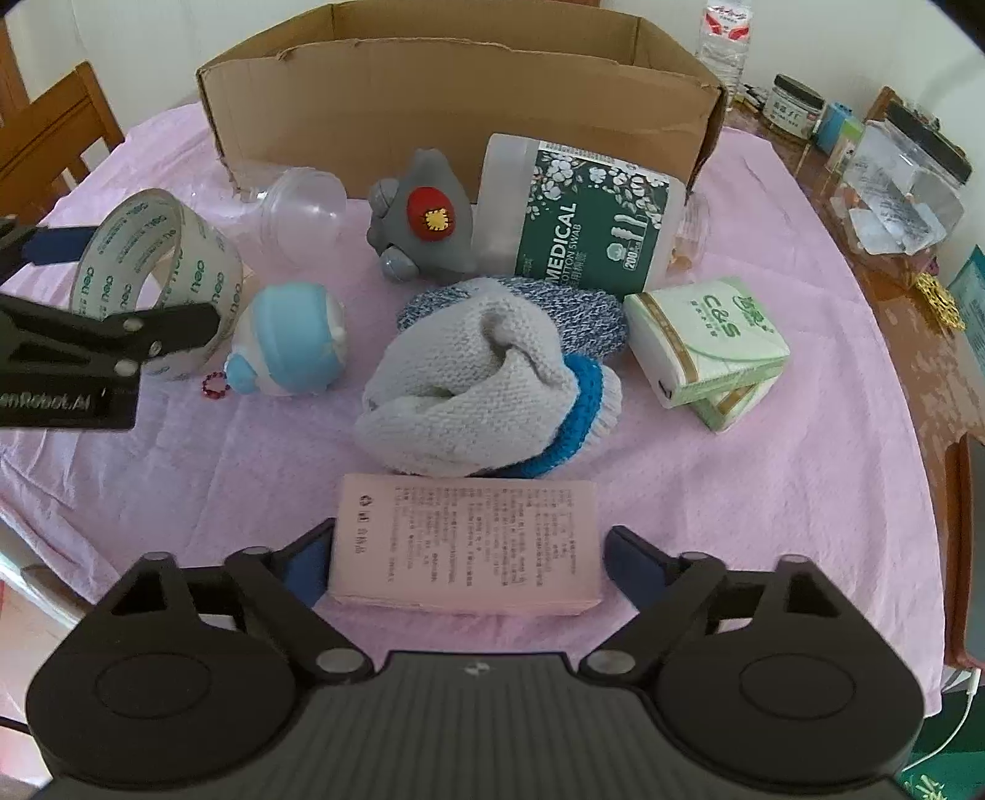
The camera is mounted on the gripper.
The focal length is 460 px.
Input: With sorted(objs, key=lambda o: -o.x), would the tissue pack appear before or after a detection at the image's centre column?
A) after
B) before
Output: B) before
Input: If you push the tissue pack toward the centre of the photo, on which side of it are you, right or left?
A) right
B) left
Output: A) right
